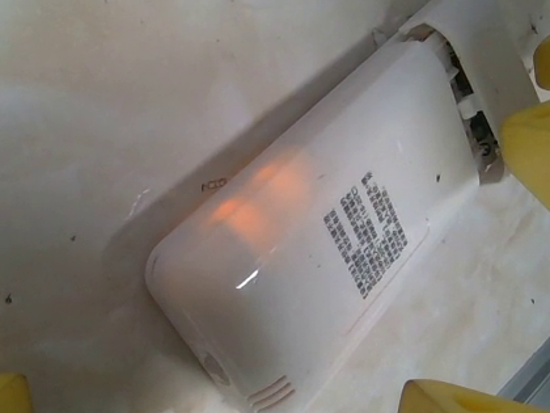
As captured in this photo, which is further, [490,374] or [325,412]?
[490,374]

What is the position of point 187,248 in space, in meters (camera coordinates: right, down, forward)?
(-0.017, 0.008, 0.101)

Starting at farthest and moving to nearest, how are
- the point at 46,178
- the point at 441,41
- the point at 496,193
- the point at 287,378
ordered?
1. the point at 496,193
2. the point at 441,41
3. the point at 287,378
4. the point at 46,178

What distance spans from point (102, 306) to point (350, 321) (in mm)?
58

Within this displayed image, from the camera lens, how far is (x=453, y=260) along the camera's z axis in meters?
0.184

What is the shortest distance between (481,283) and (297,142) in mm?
115

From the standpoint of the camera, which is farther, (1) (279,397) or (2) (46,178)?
(1) (279,397)

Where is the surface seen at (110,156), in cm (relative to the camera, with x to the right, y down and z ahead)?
(-3.3, -1.0, 10.1)

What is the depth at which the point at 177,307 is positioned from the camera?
10.4 cm

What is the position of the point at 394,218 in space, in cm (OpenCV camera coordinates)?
(2.9, 0.3, 13.3)

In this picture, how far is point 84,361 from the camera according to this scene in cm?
10.1

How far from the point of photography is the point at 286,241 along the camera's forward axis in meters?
0.110

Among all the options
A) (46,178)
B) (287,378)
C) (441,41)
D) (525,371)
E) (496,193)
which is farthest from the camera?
(525,371)

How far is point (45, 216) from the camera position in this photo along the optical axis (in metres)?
0.094

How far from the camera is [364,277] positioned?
127 millimetres

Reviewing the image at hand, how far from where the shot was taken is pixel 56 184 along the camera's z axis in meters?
0.095

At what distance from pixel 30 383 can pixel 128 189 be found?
4.3 cm

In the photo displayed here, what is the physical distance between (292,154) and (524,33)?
0.443 ft

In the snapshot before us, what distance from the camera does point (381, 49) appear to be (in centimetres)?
14.5

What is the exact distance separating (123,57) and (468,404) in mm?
88

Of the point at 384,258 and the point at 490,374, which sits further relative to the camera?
the point at 490,374

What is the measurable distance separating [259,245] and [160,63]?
4.4 cm

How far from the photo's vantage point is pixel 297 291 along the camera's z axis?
11.3 cm
